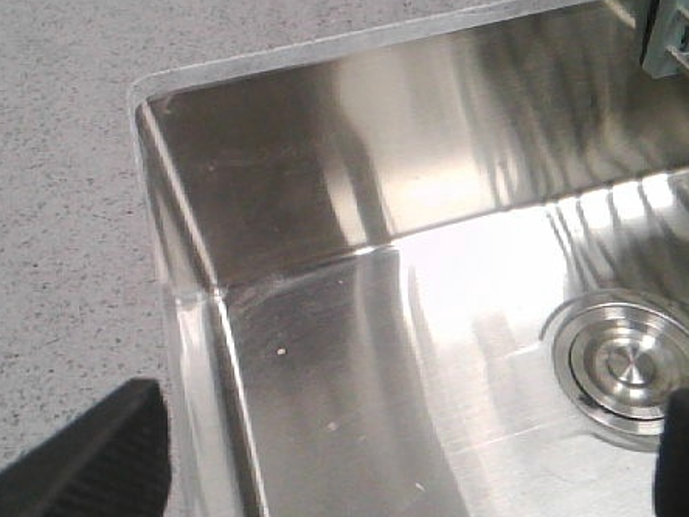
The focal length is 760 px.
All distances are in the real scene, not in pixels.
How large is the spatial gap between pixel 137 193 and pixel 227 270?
21.1 cm

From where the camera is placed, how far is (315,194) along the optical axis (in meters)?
0.579

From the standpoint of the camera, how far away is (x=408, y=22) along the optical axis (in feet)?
1.593

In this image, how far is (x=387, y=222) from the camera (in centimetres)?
63.2

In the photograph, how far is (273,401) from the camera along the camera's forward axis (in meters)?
0.561

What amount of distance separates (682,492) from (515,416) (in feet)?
1.525

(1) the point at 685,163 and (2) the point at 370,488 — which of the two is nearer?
(2) the point at 370,488

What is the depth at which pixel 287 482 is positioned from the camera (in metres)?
0.513

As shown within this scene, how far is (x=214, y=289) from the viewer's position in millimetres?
609

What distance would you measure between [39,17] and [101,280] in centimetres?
24.5

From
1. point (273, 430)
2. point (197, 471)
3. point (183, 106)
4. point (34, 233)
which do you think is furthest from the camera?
point (273, 430)

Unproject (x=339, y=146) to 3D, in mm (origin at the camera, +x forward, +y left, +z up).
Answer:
(533, 4, 79)

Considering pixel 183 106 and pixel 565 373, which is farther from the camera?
pixel 565 373

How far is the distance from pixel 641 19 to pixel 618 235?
0.201m

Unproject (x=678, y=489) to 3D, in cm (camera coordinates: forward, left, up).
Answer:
(10.2, -4.4, -3.1)

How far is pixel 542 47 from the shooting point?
0.510 metres

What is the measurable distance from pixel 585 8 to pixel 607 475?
0.313 meters

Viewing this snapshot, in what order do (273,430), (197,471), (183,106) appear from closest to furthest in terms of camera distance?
(197,471), (183,106), (273,430)

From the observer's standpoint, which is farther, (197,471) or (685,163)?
(685,163)

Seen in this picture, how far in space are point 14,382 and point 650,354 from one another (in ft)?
1.470

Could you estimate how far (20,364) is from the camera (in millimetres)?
335

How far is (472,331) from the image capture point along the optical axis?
0.600 m

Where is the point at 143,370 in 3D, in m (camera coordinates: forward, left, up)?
(0.329, 0.085, -0.047)
